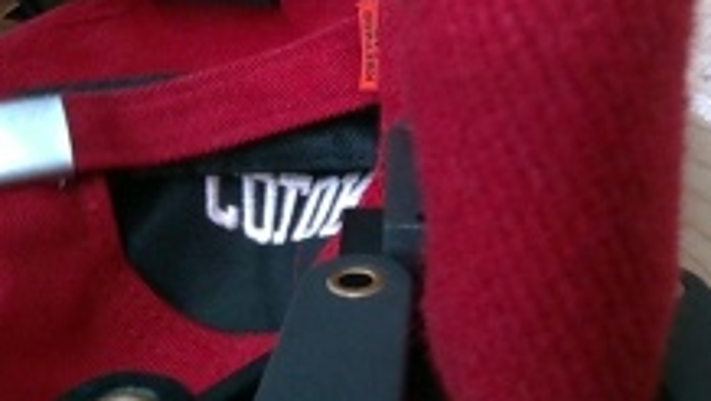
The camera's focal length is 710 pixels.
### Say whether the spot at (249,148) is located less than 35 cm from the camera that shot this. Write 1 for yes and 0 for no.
1

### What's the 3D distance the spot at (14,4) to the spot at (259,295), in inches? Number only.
3.9

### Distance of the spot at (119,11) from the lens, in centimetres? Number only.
18.3

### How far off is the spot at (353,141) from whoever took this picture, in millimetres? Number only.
190

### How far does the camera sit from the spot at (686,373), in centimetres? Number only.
6.3

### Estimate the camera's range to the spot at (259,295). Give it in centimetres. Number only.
18.9

